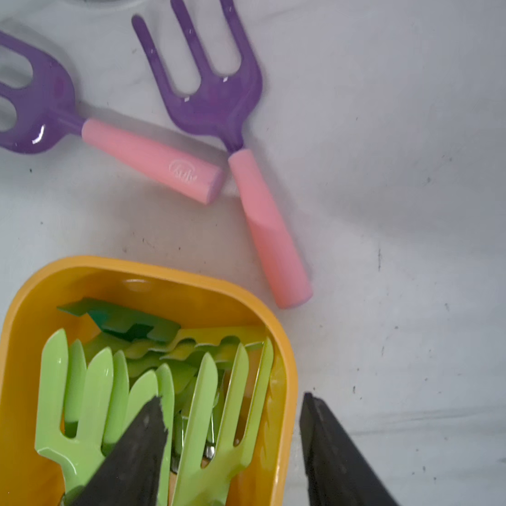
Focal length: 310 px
Q1. The pink handle at (x=278, y=253): how wide? (in cm) Answer in JSON.
A1. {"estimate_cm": 2.2}

